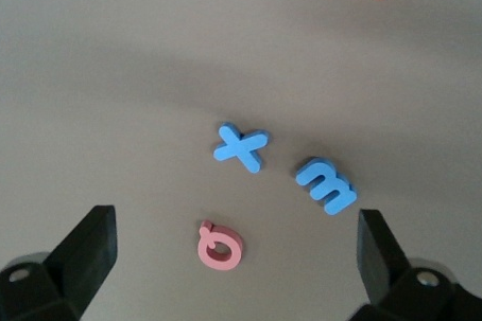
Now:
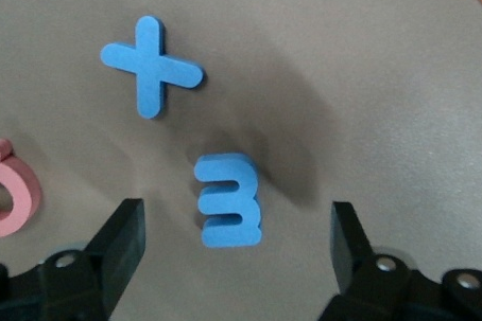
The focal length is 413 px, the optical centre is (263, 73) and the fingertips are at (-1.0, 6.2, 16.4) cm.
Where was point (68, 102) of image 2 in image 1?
[218, 187]
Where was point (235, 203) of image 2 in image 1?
[329, 185]
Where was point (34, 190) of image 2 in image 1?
[236, 237]
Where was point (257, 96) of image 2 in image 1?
[300, 126]
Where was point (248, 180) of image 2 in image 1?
[327, 170]
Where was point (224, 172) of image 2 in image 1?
[312, 173]
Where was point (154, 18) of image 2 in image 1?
[225, 125]
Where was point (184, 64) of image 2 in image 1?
[253, 136]
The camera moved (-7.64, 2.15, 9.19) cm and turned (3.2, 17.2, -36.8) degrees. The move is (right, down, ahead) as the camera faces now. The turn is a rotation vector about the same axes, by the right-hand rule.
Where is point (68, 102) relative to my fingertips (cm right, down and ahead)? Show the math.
Same point in image 1: (218, 187)
Lens distortion: small
Corrected for the turn = (218, 187) rotated by (-3.2, -17.2, 36.8) degrees = (14, 126)
Shift in x = 14 - 68 = -54 px
Pixels from centre = 14 - 263 = -249 px
Depth = (focal length * move right - pixels from centre * move ahead) / shift = (413 * (-7.64) - (-249) * 9.19) / (-54) = (-3155.32 - (-2288.31)) / (-54) = -867.01 / (-54) = 16.1 cm
Right of the camera = (x - centre x) * depth / focal length = (68 - 263) * 16.1 / 413 = -7.6 cm
Down from the camera = (y - centre y) * depth / focal length = (102 - 73) * 16.1 / 413 = 1.1 cm
From the fingertips = (right, down, depth) - fingertips = (-7.6, 1.1, 16.1) - (-1.0, 6.2, 16.4) = (-6.6, -5.1, -0.3) cm
Between the fingers? no
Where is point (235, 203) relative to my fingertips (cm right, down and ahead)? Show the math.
Same point in image 1: (329, 185)
Lens distortion: small
Corrected for the turn = (329, 185) rotated by (-3.2, -17.2, 36.8) degrees = (121, 190)
Shift in x = 121 - 235 = -114 px
Pixels from centre = 121 - 263 = -142 px
Depth = (focal length * move right - pixels from centre * move ahead) / shift = (413 * (-7.64) - (-142) * 9.19) / (-114) = (-3155.32 - (-1304.98)) / (-114) = -1850.34 / (-114) = 16.2 cm
Right of the camera = (x - centre x) * depth / focal length = (235 - 263) * 16.2 / 413 = -1.1 cm
Down from the camera = (y - centre y) * depth / focal length = (203 - 73) * 16.2 / 413 = 5.1 cm
From the fingertips = (right, down, depth) - fingertips = (-1.1, 5.1, 16.2) - (-1.0, 6.2, 16.4) = (-0.1, -1.1, -0.2) cm
Between the fingers? maybe
